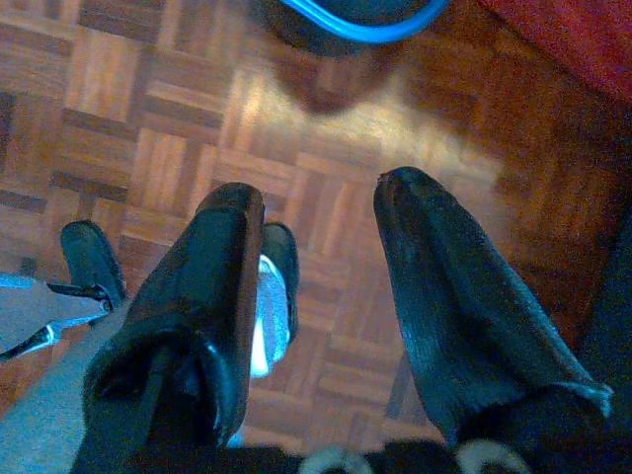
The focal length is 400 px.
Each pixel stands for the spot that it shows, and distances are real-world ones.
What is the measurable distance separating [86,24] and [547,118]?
2.477 feet

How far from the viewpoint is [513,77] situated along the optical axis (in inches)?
25.85

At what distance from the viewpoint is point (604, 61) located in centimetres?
61.2

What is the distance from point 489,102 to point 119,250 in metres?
0.663

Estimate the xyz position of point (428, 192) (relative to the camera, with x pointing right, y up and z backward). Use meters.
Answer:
(0.022, 0.009, -0.082)

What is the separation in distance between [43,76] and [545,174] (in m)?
0.835

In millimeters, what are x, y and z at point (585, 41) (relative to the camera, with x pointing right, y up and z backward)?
(385, 278, -585)

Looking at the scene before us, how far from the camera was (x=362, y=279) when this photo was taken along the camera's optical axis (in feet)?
2.282

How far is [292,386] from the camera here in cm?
72.4

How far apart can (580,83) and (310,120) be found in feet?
1.456

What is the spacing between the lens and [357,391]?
28.83 inches

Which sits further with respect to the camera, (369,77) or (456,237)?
(369,77)

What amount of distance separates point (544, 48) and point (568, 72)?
0.058 m

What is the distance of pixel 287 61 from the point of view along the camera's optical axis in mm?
636

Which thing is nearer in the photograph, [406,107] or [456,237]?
[456,237]

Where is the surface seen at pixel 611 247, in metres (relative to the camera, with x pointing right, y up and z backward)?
(0.506, -0.023, -0.697)

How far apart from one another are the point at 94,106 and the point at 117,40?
108mm

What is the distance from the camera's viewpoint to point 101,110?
645 mm

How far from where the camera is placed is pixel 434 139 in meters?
0.666

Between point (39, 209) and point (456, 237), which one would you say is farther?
point (39, 209)

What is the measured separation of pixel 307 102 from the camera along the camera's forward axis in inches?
25.51
